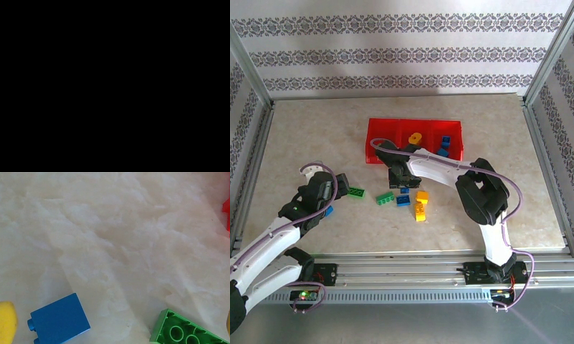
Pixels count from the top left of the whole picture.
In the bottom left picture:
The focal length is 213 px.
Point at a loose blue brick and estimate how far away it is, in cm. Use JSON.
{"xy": [60, 322], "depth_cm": 16.6}
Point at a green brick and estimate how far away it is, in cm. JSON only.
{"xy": [189, 340], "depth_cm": 19.1}
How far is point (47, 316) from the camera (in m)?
0.166
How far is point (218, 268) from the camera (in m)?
0.247
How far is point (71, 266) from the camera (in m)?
0.220
